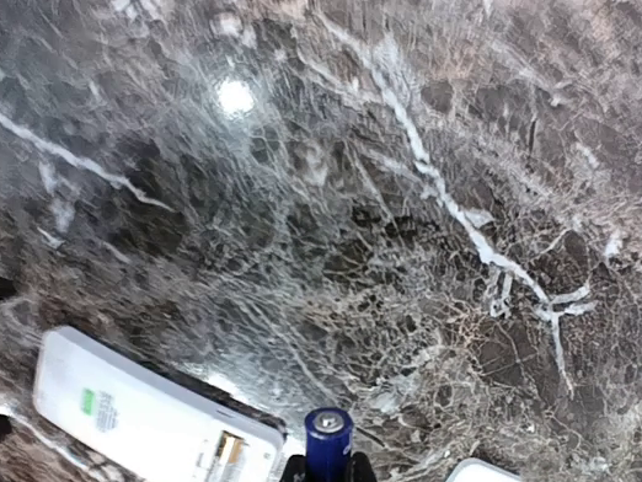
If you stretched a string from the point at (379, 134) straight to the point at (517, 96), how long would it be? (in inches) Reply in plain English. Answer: Straight-line distance, the point at (379, 134) to the point at (517, 96): 3 inches.
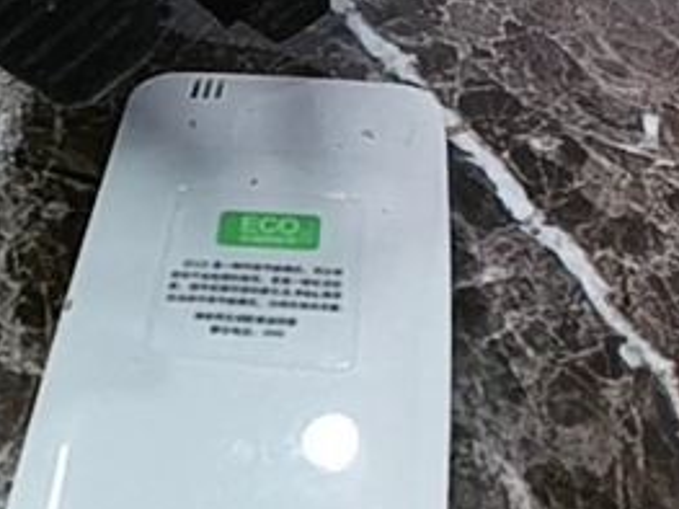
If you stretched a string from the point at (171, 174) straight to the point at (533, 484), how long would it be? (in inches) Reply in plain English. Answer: Straight-line distance, the point at (171, 174) to the point at (533, 484): 3 inches.
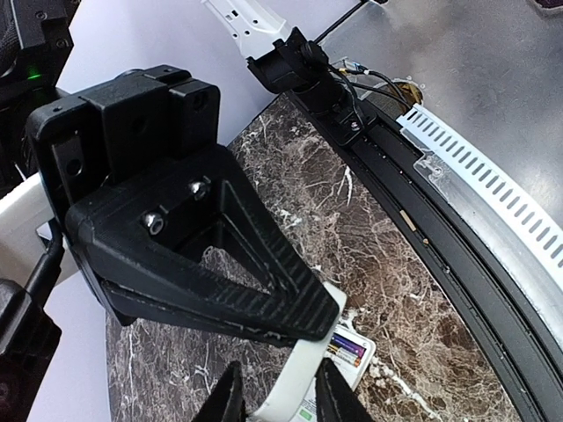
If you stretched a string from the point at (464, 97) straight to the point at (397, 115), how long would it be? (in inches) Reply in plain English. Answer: Straight-line distance, the point at (464, 97) to the point at (397, 115): 4 inches.
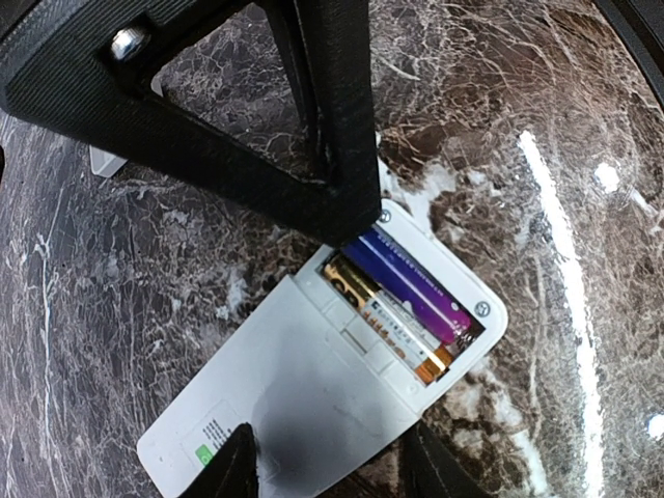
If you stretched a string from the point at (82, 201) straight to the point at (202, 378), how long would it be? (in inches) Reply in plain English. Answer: Straight-line distance, the point at (82, 201) to the point at (202, 378): 6 inches.
